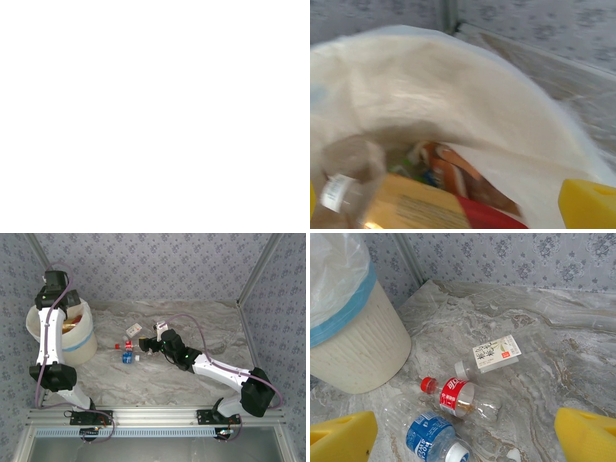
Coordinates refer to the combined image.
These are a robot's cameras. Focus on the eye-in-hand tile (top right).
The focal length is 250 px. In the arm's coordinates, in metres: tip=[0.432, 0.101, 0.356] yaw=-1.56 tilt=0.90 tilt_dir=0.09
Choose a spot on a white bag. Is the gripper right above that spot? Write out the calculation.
White bag: at (417, 87)
Going straight down, the gripper lands at: (450, 206)
Gap right in the picture ≈ -0.028 m
Gap up in the picture ≈ 0.104 m
Picture right, in the arm's axes = (cos(yaw), sin(yaw)) = (cos(-1.56), sin(-1.56)) = (0.011, -1.000)
Picture up, in the arm's axes = (-sin(yaw), cos(yaw)) = (1.000, 0.011)
Move = gap right × picture right + gap up × picture up = -0.028 × (0.011, -1.000) + 0.104 × (1.000, 0.011) = (0.104, 0.029) m
Target = tip + move = (0.432, 0.101) + (0.104, 0.029) = (0.536, 0.130) m
Distance to move = √(0.104² + 0.029²) = 0.108 m
Lined up (within 0.02 m)? 0.108 ≥ 0.02, so no
